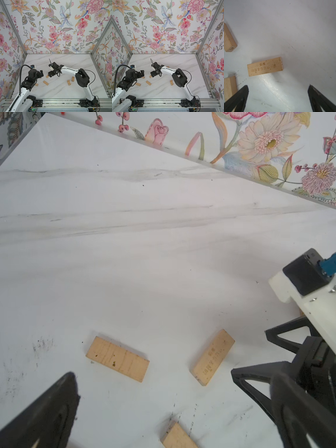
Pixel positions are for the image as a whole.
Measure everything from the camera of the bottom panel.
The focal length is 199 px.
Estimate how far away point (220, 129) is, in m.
0.477
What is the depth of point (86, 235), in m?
0.328
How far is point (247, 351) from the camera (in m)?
0.308
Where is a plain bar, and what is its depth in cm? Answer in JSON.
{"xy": [117, 363], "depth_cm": 24.4}
